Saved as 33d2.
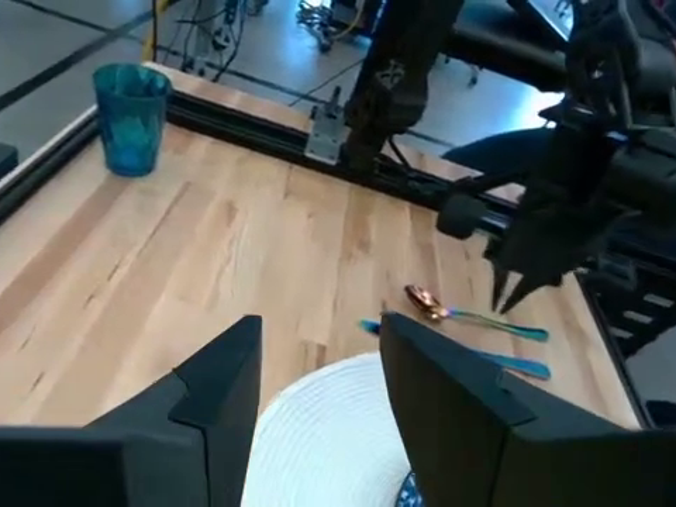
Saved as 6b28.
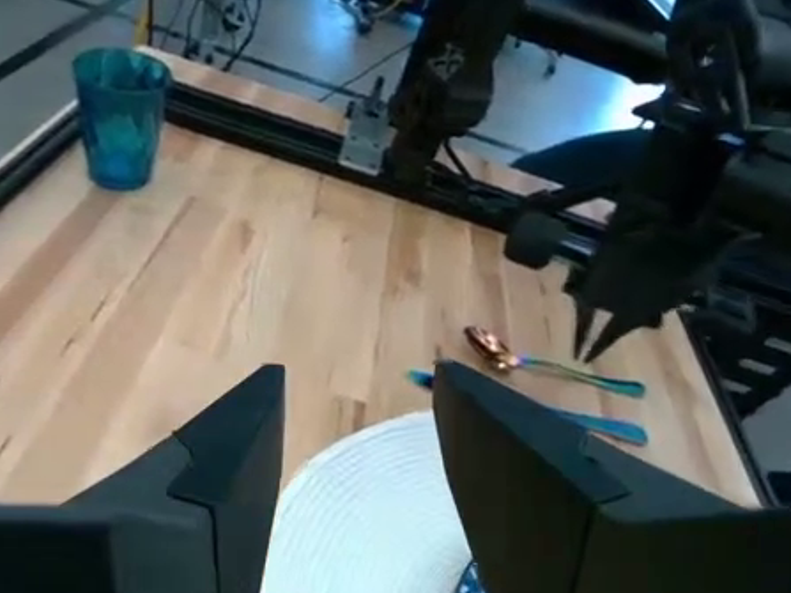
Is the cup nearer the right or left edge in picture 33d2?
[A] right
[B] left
[B]
